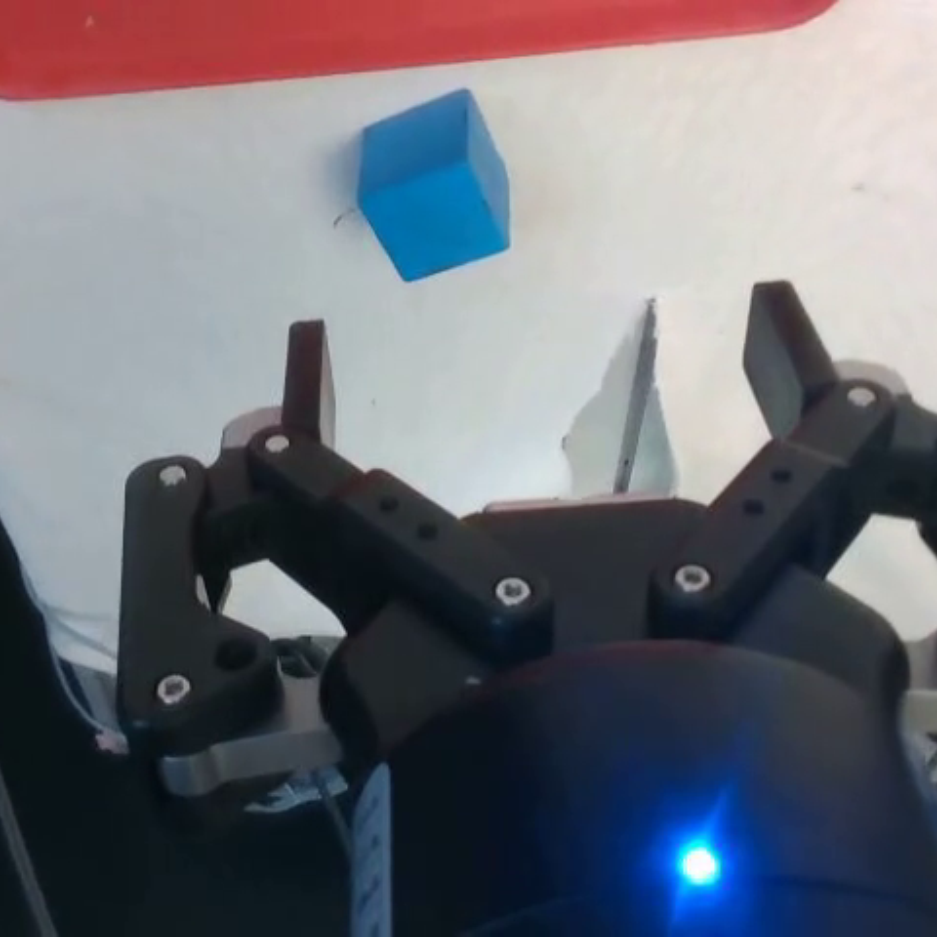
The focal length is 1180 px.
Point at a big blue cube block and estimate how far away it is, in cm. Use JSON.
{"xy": [434, 186], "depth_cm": 47.3}
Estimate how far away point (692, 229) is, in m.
0.543
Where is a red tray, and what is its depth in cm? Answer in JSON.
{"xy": [4, 47], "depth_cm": 48.9}
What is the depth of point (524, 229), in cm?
54.9
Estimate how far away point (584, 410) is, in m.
0.640
